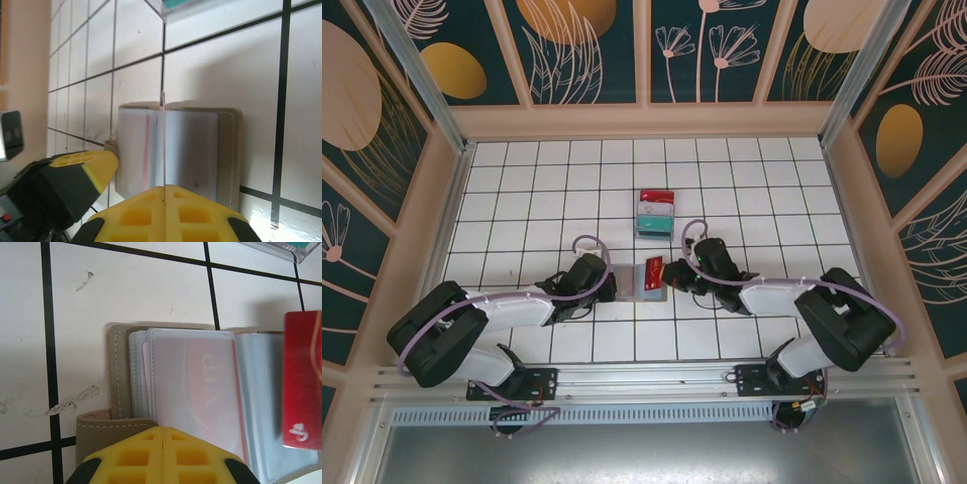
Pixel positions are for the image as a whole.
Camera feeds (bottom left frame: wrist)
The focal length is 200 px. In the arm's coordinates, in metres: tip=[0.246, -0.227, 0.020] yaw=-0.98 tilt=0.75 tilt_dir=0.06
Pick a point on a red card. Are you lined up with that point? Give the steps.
Red card: pixel (302, 378)
Where the gripper would land if lowered vertically: (151, 432)
Offset right in the image ~ 0.085 m
Offset up in the image ~ 0.028 m
Image right, in the arm's axes = (cos(yaw), sin(yaw)) = (cos(-0.98), sin(-0.98)) = (0.557, -0.830)
Image up, in the arm's axes = (-sin(yaw), cos(yaw)) = (0.830, 0.557)
Move = offset right * image right + offset up * image up = 0.085 * (0.557, -0.830) + 0.028 * (0.830, 0.557) = (0.071, -0.055) m
Goal = tip + move = (0.246, -0.227) + (0.071, -0.055) = (0.317, -0.282) m
Length of the move = sqrt(0.071**2 + (-0.055)**2) = 0.090 m
Lined up (within 0.02 m)? 0.090 >= 0.02, so no
